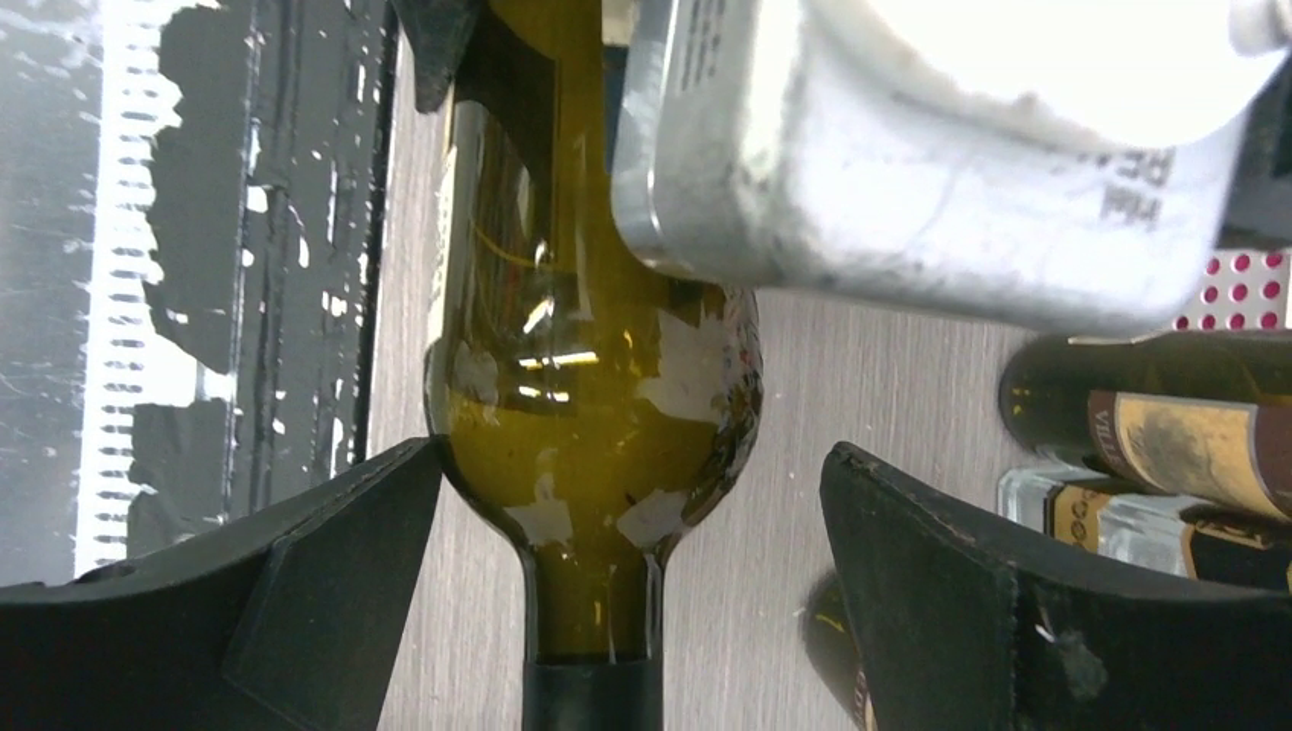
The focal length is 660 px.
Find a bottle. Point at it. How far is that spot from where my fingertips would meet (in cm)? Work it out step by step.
Where the fingertips would meet: at (624, 453), depth ≈ 14.9 cm
Bottle: at (594, 361), depth ≈ 11.5 cm
Forward = object depth - fingertip depth = 11.5 - 14.9 = -3.4 cm
Right of the fingertips ≈ -0.4 cm
Down from the fingertips ≈ -2.0 cm
Straight-line distance = √(forward² + right² + down²) = √((-3.4)² + (-0.4)² + (-2.0)²) = 4.0 cm
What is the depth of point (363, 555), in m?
0.110
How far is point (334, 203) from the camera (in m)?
0.329
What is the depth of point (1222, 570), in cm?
24.6
